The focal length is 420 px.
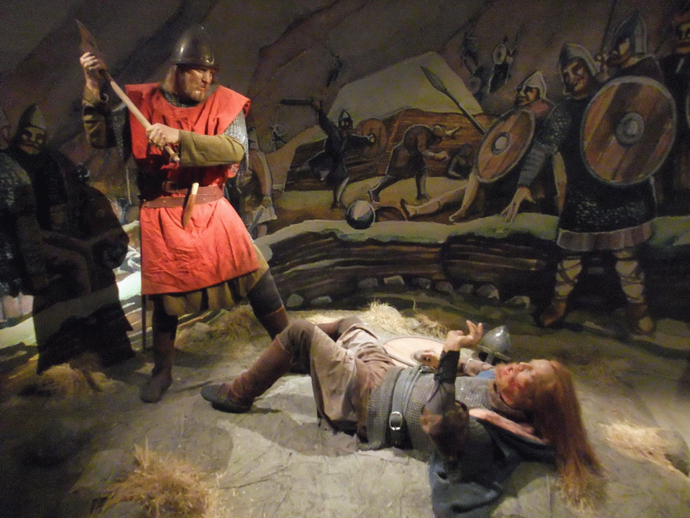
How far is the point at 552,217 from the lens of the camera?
3992mm

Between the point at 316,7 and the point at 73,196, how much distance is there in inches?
98.3

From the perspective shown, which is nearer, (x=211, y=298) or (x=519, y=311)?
(x=211, y=298)

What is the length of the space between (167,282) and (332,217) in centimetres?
235

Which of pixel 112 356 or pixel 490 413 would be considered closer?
pixel 490 413

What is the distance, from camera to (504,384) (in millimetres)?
2098

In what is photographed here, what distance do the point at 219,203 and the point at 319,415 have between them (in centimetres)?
144

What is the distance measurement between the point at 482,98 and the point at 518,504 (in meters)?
3.43

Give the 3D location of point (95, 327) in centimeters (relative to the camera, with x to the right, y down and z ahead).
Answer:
(-190, 52, 324)

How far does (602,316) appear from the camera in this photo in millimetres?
3898

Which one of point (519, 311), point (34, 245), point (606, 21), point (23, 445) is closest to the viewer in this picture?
point (23, 445)

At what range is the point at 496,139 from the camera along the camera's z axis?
4121 millimetres

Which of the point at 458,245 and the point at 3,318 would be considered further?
the point at 458,245

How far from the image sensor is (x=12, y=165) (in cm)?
264

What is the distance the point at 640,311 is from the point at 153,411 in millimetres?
3950

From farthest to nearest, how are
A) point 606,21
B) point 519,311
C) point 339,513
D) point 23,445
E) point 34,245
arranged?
point 519,311, point 606,21, point 34,245, point 23,445, point 339,513

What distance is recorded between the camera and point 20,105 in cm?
258

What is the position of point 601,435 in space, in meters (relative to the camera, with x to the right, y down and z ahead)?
(1.59, 1.09, 2.63)

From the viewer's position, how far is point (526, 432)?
79.7 inches

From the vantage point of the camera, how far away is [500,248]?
4.34 metres

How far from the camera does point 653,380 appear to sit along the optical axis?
3523 mm

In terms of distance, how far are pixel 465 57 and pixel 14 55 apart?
3462mm

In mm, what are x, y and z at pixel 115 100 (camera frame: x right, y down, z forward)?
(-1631, -1128, 3020)
